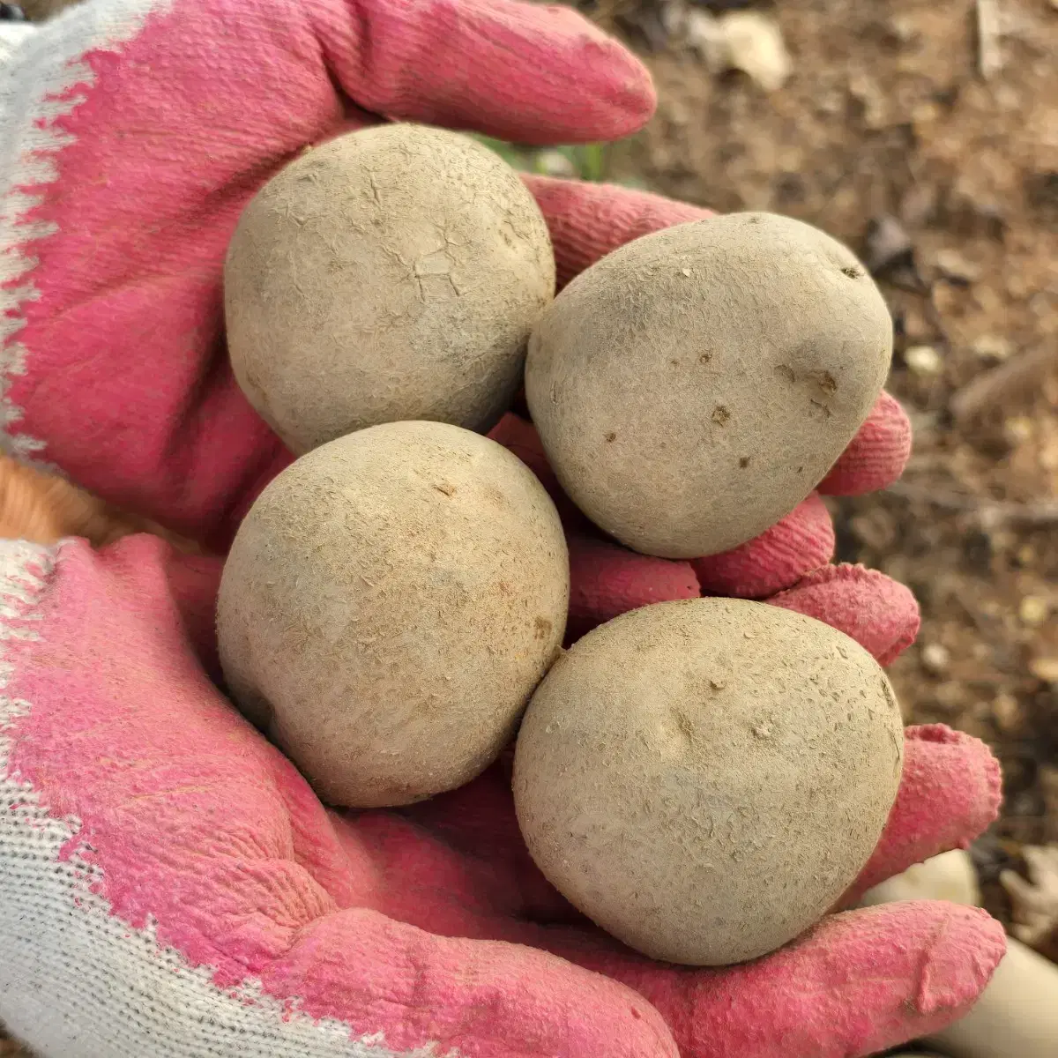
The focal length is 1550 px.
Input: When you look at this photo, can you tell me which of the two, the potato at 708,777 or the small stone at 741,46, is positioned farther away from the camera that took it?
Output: small stone
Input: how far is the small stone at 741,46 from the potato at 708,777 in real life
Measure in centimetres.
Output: 31.9
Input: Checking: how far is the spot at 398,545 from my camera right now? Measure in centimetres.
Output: 25.2
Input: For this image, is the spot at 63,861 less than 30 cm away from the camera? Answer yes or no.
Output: Yes
